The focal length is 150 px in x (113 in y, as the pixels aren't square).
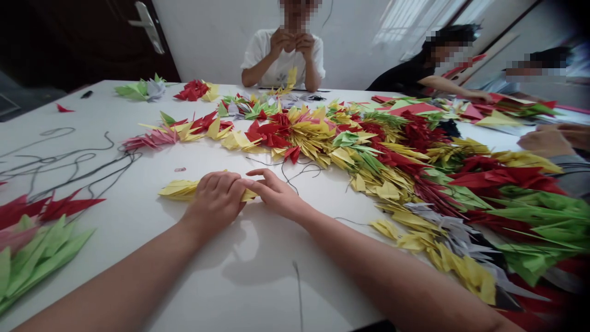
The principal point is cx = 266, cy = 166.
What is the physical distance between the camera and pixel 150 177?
301 mm

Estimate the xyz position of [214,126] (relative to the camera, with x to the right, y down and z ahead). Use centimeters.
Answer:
(-14.2, -14.3, 39.4)

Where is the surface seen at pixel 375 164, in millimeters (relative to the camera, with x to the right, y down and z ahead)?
(235, -7, 315)

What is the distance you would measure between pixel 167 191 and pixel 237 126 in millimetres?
327

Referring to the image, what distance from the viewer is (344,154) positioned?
34.3 cm

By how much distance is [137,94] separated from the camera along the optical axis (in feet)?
1.93

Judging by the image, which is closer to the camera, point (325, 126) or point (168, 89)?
point (325, 126)

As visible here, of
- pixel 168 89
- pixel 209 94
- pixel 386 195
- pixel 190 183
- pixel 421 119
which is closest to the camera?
pixel 190 183

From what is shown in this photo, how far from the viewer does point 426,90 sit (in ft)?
3.64

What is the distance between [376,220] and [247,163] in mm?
295

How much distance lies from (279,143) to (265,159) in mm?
66

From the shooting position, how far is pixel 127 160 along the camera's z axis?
0.33 meters

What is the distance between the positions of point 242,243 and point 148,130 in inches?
15.50

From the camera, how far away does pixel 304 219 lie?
0.19 meters

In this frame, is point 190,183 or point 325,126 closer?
point 190,183

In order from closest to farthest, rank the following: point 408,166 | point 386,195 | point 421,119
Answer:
1. point 386,195
2. point 408,166
3. point 421,119

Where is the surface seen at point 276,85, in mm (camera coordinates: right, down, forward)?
(58, -681, 921)

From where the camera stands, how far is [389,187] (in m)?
0.29

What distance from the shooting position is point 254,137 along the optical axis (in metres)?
0.39

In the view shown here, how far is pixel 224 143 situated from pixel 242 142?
0.05 meters

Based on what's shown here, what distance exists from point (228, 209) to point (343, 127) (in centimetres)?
42.5

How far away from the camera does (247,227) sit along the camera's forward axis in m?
0.24

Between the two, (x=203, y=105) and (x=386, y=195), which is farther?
(x=203, y=105)
